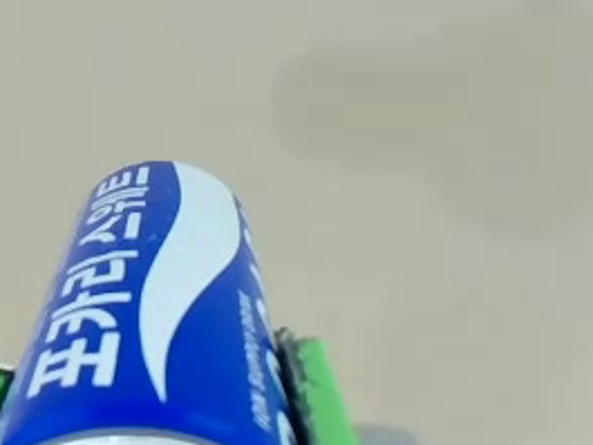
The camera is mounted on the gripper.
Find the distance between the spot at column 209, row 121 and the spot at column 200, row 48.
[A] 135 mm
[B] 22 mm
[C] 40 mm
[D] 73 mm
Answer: C
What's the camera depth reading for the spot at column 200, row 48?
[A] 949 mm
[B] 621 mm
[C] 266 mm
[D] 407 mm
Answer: D
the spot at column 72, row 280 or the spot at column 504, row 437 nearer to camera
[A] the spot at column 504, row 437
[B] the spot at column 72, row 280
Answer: B
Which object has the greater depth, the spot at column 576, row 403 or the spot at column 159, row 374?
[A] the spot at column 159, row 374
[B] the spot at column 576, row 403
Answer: B
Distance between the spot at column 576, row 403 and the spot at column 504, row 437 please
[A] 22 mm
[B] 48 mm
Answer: B
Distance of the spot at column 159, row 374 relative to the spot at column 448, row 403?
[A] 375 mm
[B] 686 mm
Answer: A
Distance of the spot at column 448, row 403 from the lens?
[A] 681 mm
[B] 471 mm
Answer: B
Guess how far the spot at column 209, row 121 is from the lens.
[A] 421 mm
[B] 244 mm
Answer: A
